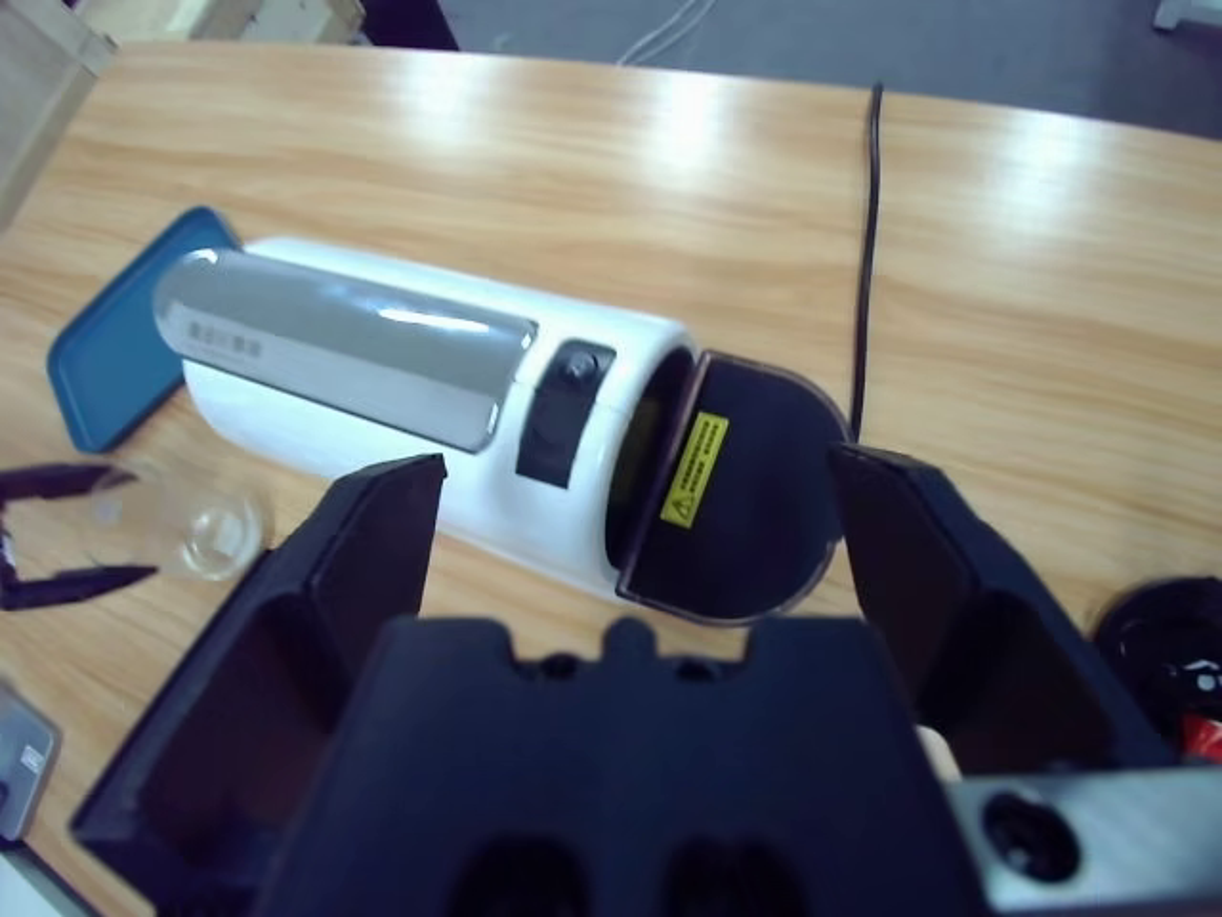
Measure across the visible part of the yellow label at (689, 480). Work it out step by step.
Physical size: about 4.5 cm
Opposite edges: (675, 522), (714, 415)
Size in the image = sqrt((714 - 675)^2 + (522 - 415)^2) = 114 px
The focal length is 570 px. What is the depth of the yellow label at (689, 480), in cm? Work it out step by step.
Distance = focal length * physical size / size in the image = 570 * 4.5 / 114 = 22.5 cm
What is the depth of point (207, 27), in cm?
92.1
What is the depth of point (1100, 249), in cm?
36.5
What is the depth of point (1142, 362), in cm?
34.4
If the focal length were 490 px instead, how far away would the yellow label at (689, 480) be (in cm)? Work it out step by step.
Distance = focal length * physical size / size in the image = 490 * 4.5 / 114 = 19.3 cm
